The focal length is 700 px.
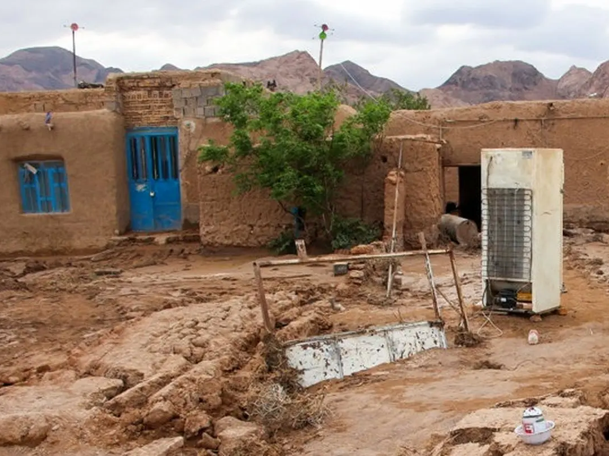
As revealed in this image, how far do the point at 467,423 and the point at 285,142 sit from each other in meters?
8.79

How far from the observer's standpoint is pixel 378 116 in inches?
488

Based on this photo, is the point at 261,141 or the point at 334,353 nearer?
the point at 334,353

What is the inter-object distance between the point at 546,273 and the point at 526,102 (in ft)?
24.0

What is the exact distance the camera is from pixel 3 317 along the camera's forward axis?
8.88m

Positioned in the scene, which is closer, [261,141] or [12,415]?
[12,415]

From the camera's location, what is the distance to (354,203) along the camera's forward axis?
43.7 feet

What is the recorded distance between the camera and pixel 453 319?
26.3 ft

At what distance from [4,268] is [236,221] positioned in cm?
471

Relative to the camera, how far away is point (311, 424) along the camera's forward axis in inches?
199

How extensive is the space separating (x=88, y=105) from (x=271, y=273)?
8042mm

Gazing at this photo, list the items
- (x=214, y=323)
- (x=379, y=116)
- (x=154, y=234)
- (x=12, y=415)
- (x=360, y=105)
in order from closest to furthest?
1. (x=12, y=415)
2. (x=214, y=323)
3. (x=379, y=116)
4. (x=154, y=234)
5. (x=360, y=105)

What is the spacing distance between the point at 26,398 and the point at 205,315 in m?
2.46

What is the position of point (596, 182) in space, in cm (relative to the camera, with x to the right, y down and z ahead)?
(590, -91, 1411)

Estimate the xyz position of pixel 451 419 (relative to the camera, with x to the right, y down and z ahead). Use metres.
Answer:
(0.98, 1.27, 4.63)

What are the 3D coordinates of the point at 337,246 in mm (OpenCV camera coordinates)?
(591, 331, 12390)

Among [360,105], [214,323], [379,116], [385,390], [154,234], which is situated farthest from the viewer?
[360,105]

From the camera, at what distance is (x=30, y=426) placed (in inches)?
177

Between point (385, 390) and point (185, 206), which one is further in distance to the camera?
point (185, 206)

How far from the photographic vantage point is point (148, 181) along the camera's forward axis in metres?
15.5

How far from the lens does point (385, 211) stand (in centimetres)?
1219

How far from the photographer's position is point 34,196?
15.2 metres

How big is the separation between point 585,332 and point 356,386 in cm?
277
